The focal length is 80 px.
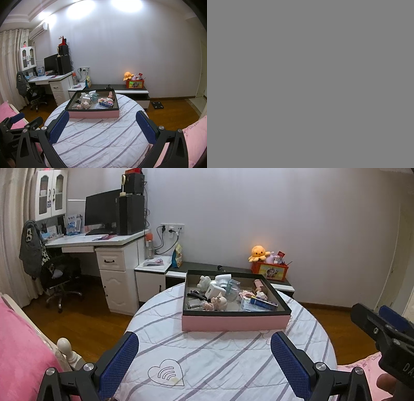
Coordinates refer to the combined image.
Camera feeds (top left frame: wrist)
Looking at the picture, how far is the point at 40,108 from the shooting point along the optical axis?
1.572 m

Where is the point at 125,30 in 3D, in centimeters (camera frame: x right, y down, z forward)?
(44.6, -111.6, 118.7)

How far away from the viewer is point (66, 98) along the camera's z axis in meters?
1.390

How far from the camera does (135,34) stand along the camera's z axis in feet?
3.856

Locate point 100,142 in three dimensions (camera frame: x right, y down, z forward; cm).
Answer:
(-0.4, 20.6, 25.3)

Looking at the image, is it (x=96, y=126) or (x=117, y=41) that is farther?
(x=117, y=41)

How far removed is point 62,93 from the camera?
4.357 ft

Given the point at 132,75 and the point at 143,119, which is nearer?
the point at 143,119

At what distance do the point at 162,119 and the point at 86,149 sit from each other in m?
1.449

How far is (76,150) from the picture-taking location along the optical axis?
0.216 meters

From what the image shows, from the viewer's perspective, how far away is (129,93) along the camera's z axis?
1.269 meters

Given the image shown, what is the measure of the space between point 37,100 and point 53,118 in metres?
1.861

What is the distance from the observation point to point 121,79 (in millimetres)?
1585

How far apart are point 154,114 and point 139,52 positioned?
1225 mm

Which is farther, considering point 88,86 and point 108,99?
point 88,86

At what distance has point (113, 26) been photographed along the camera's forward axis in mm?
1191

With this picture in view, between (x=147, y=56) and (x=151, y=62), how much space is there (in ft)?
0.500
